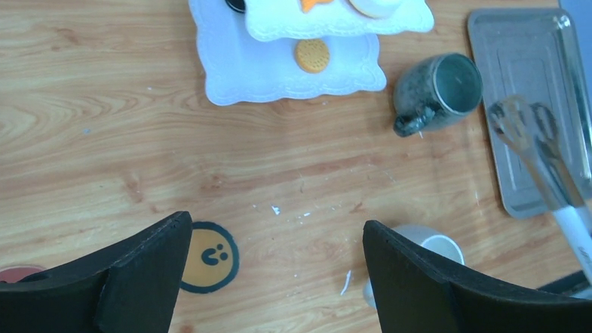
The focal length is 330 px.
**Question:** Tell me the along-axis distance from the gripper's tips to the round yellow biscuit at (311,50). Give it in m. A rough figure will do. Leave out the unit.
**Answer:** 0.32

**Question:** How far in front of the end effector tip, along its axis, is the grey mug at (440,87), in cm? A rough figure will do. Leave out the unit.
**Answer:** 27

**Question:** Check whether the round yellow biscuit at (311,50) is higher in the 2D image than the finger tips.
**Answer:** yes

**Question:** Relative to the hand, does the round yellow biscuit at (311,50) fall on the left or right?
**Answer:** right

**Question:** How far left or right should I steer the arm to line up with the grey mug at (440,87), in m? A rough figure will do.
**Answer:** right: 0.20

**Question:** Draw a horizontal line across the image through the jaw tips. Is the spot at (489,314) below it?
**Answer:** yes

